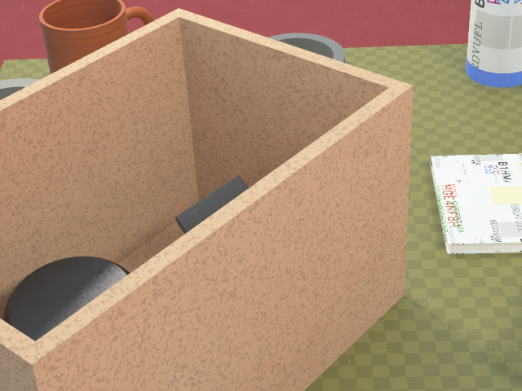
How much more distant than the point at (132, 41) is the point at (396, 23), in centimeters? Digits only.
190
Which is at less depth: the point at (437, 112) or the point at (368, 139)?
point at (368, 139)
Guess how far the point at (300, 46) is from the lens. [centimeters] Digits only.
100
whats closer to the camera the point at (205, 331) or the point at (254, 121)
point at (205, 331)
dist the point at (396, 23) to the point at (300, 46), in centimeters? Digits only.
164
